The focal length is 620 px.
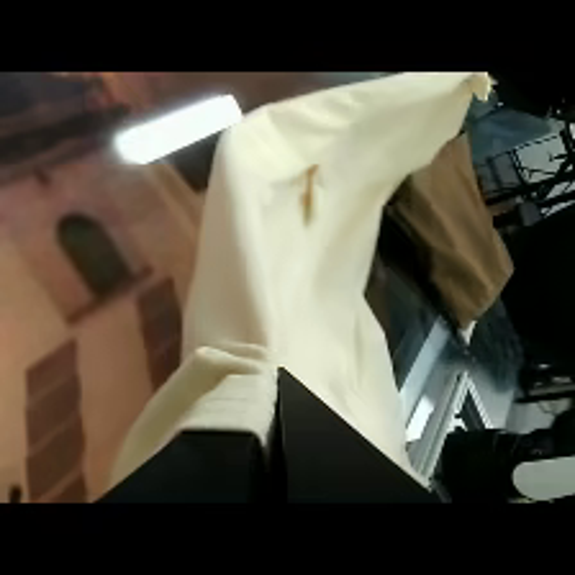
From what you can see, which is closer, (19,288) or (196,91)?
(19,288)

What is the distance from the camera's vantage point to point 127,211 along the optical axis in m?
0.534

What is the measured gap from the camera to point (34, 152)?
47.8 cm

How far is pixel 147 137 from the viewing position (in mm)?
572

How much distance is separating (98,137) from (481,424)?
74.8 cm

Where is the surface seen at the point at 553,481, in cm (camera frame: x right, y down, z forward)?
(34.0, 21.9, 73.4)

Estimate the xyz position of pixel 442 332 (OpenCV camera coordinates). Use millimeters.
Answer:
(278, 56, 980)

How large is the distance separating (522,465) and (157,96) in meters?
0.604

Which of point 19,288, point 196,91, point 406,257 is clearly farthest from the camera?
point 406,257

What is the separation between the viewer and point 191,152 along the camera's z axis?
62.1cm

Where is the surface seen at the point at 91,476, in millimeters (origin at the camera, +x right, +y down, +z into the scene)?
(-127, 129, 444)

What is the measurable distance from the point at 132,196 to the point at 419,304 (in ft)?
1.755

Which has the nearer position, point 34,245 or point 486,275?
point 34,245

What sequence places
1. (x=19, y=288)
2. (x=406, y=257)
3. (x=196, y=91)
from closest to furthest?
(x=19, y=288), (x=196, y=91), (x=406, y=257)

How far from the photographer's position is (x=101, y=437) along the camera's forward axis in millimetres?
458

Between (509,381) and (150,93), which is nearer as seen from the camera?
(150,93)

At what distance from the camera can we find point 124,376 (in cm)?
48.6

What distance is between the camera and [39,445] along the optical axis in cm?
42.1

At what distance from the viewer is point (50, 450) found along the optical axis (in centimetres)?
42.5

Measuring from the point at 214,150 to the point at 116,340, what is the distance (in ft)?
0.825

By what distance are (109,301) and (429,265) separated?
596 millimetres

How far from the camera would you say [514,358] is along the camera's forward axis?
123.7 centimetres

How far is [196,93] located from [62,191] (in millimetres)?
217
